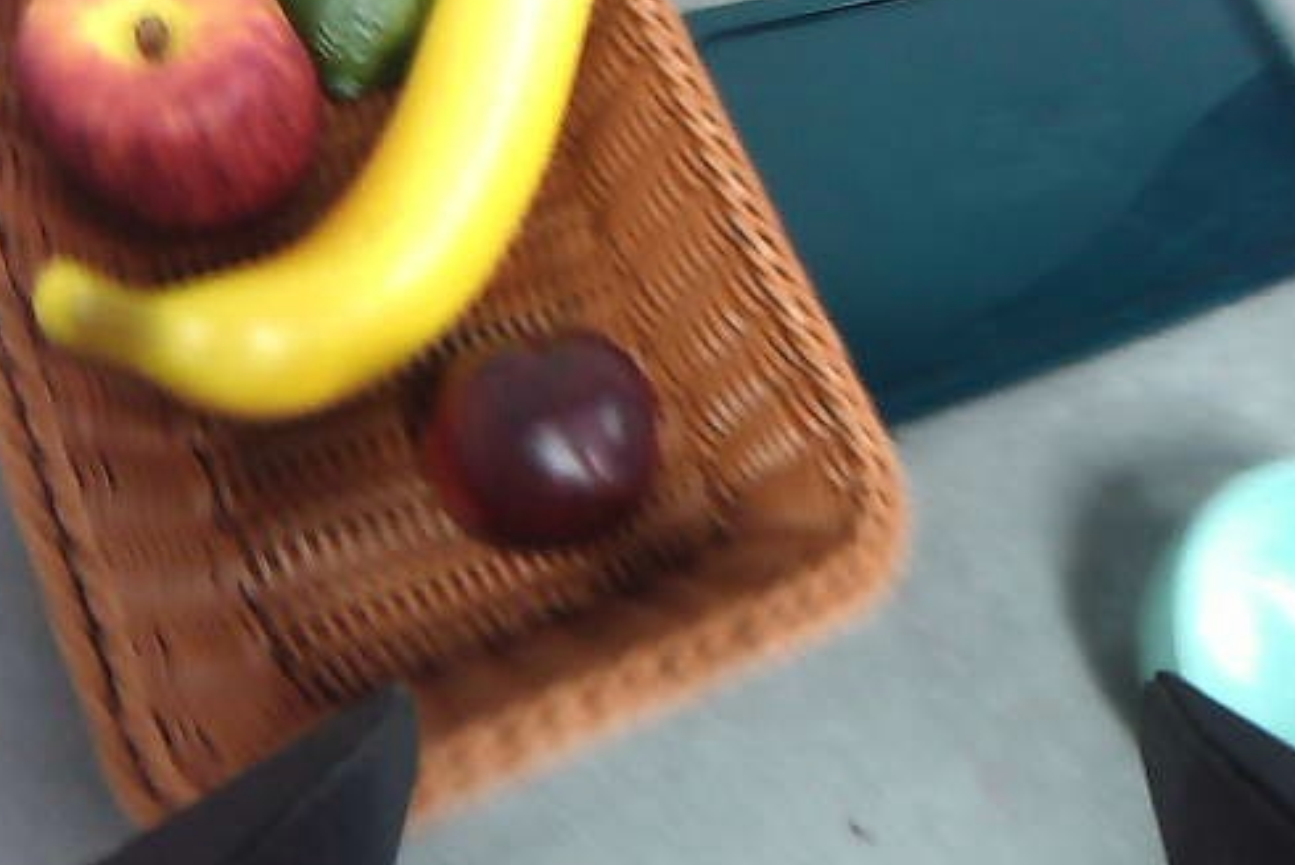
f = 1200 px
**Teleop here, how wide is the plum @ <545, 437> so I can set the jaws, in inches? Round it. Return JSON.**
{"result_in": 2}

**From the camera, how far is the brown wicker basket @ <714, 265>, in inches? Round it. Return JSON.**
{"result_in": 14}

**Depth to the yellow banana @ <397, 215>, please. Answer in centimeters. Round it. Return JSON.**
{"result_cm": 32}

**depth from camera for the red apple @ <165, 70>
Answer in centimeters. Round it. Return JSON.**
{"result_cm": 29}

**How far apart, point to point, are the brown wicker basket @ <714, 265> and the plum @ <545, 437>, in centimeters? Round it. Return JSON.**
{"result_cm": 9}

